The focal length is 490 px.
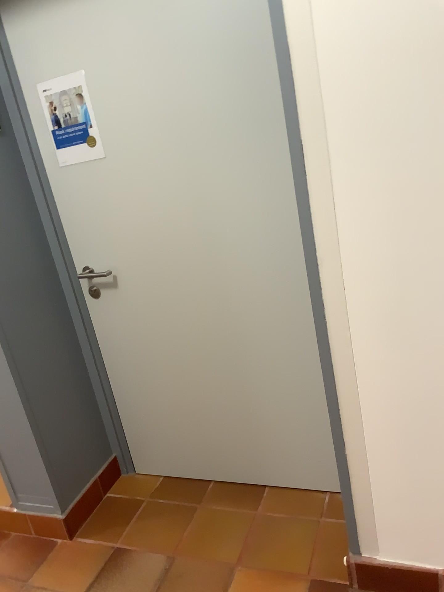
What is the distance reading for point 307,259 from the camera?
1233mm

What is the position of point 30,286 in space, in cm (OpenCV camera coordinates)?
(-73, -1, 189)

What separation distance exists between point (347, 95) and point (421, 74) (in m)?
0.15

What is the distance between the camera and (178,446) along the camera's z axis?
7.13 ft

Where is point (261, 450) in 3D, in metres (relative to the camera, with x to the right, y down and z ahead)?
(0.17, 0.66, 2.01)

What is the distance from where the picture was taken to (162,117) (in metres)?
1.66

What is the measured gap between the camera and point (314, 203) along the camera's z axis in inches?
47.0

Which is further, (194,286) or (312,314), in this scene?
(194,286)

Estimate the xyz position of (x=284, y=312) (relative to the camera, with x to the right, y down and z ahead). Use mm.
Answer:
(227, 81, 1758)

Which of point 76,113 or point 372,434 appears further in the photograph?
point 76,113

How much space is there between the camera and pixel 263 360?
1861 millimetres

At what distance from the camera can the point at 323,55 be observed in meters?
1.08

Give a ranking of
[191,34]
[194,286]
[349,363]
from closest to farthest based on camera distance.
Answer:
[349,363] → [191,34] → [194,286]

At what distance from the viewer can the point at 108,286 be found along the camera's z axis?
2000 mm

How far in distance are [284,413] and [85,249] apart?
3.34 feet

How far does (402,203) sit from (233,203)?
26.7 inches

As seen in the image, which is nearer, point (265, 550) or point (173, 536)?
point (265, 550)

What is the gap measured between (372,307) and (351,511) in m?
0.68

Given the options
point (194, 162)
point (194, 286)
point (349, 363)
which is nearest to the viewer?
point (349, 363)

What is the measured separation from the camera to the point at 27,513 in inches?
80.7

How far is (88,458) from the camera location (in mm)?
2154

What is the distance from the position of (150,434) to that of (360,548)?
102 centimetres

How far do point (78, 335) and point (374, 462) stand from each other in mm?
1308
